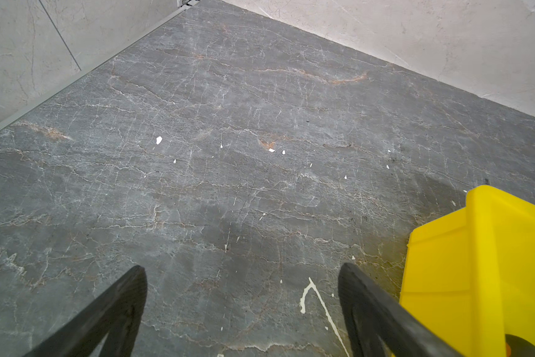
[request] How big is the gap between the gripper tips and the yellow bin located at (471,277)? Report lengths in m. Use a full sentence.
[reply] From the fingertips, the distance to the yellow bin located at (471,277) comes to 0.137 m.
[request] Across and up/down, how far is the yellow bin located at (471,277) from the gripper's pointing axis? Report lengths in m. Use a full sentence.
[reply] The in-plane displacement from the gripper axis to the yellow bin located at (471,277) amounts to 0.134 m to the right and 0.022 m down.
